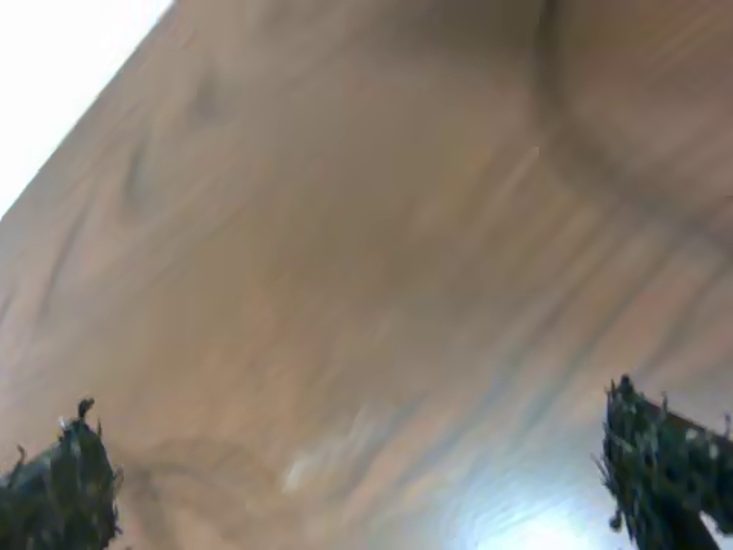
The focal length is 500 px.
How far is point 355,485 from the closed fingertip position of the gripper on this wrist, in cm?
21.1

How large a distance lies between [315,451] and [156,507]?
15.4cm

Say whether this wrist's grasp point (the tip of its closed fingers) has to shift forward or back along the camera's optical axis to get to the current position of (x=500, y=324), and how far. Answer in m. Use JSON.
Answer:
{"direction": "forward", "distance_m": 0.151}

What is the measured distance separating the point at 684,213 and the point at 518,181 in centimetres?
6.8

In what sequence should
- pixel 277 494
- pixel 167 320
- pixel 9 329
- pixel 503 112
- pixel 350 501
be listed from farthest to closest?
pixel 9 329 → pixel 167 320 → pixel 277 494 → pixel 350 501 → pixel 503 112

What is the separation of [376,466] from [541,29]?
0.778 feet

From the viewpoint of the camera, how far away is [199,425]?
1.093ft

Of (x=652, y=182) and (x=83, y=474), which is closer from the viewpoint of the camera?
(x=83, y=474)

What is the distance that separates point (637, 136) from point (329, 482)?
0.241 m

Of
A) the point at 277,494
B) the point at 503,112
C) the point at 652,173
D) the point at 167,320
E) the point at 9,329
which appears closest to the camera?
the point at 652,173

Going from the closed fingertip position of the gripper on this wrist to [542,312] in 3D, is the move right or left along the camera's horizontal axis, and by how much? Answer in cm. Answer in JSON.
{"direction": "right", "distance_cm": 8.8}

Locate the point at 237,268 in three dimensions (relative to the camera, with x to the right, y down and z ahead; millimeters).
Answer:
(-82, -4, 309)

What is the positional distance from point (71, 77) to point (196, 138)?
0.121m

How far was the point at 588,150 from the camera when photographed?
0.224 metres

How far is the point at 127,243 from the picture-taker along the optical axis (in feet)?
1.141

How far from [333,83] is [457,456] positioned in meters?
0.211

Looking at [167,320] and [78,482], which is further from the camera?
[167,320]

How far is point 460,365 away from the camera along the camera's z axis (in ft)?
0.838

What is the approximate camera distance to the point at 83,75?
34.8cm

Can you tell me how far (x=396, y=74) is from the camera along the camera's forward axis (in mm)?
257

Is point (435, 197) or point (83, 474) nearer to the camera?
point (83, 474)

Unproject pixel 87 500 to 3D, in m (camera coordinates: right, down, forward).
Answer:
(-0.050, 0.041, 0.087)

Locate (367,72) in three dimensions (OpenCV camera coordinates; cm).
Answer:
(0.0, -10.8, 26.4)

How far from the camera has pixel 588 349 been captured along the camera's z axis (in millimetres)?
230

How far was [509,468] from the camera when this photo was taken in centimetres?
24.9

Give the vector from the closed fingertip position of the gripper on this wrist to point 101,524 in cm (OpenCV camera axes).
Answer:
(-4.5, 1.4, -0.3)

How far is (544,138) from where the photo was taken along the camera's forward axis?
0.758 feet
